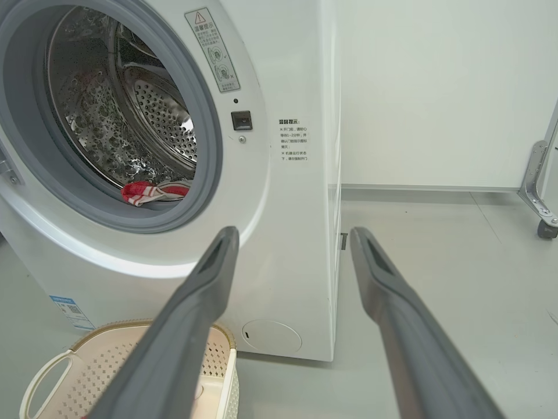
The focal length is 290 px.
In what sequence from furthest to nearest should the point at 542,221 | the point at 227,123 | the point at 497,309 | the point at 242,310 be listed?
the point at 542,221
the point at 497,309
the point at 242,310
the point at 227,123

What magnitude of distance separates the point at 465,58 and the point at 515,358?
663 mm

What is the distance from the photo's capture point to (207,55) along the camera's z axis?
0.273 meters

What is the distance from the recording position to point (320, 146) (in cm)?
28.3

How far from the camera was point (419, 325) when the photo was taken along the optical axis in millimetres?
65

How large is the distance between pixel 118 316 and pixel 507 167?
3.453ft

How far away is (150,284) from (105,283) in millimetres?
92

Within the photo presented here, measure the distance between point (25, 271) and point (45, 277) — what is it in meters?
0.478

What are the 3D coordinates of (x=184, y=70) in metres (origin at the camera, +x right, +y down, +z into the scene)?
(-0.094, -0.138, 0.282)

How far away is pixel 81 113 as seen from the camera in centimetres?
51.9

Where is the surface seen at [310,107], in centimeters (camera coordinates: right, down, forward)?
(2.9, -9.5, 26.5)

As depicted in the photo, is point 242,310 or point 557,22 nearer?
point 242,310

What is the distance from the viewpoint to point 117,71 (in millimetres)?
627

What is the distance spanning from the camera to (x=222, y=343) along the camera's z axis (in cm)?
45.5

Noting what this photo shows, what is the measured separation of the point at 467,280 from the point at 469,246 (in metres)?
0.139

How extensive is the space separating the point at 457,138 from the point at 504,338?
1.724 feet

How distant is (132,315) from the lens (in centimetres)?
52.5

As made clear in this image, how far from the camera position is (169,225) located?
39.9cm

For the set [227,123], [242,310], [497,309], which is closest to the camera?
[227,123]

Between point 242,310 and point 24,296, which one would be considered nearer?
point 242,310

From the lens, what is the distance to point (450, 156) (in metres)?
0.826

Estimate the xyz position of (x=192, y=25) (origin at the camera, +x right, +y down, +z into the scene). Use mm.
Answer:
(-80, -170, 260)

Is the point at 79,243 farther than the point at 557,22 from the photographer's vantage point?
No
